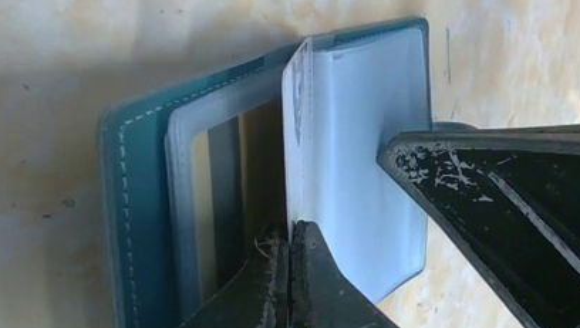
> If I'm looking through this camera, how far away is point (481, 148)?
Approximately 18.4 centimetres
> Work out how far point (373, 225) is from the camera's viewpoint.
Approximately 21.2 centimetres
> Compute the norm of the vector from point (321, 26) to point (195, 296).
Approximately 8.7 centimetres
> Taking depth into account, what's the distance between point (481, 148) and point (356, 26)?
Approximately 5.5 centimetres
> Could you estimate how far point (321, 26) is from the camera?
Approximately 18.2 centimetres
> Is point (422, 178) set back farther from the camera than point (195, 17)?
Yes
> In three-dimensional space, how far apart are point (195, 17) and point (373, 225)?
Approximately 10.1 centimetres
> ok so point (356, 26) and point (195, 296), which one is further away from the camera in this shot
Point (356, 26)
